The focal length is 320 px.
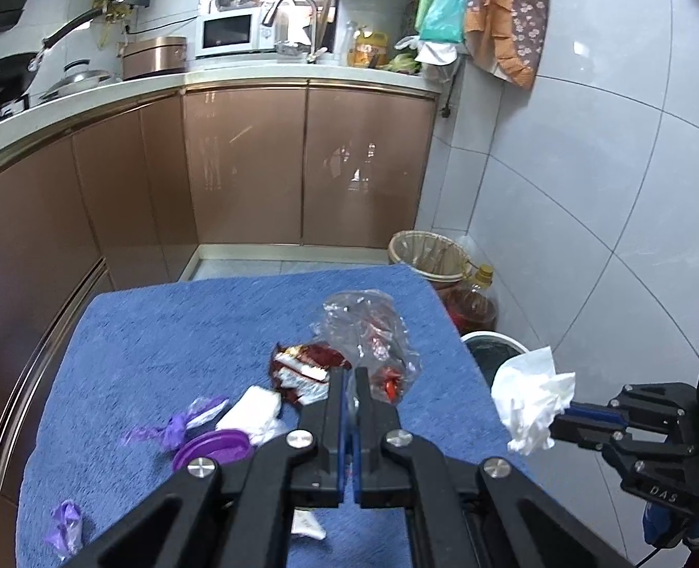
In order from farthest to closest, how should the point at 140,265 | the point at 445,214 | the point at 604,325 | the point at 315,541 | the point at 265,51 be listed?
the point at 265,51
the point at 445,214
the point at 140,265
the point at 604,325
the point at 315,541

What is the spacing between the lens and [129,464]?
0.23 m

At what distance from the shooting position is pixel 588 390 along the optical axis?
0.48 metres

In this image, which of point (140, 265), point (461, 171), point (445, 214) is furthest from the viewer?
point (445, 214)

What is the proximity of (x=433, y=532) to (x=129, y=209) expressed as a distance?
0.89 metres

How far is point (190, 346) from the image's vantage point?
36.5 cm

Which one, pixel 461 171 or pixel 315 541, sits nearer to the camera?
pixel 315 541

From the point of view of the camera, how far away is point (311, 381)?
326mm

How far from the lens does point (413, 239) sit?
1.05m

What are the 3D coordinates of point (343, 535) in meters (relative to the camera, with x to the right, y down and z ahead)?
(-0.006, 0.219, 0.213)

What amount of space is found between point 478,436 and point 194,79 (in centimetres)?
120.5

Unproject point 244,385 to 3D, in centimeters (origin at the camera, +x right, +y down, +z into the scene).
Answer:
(-12.0, 11.4, 33.4)

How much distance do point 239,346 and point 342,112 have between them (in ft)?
2.89

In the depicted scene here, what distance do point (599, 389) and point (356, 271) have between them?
53.2 cm

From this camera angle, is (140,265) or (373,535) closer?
(373,535)

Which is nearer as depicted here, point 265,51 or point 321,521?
point 321,521

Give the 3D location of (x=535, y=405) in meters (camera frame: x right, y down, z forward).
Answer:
(0.108, 0.070, 0.150)

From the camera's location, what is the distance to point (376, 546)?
0.20 metres

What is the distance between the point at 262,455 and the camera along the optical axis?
0.07 meters

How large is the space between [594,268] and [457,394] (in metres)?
0.42

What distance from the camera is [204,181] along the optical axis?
1.05 meters

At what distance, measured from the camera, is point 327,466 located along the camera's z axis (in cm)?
7.2

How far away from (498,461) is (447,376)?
0.32m
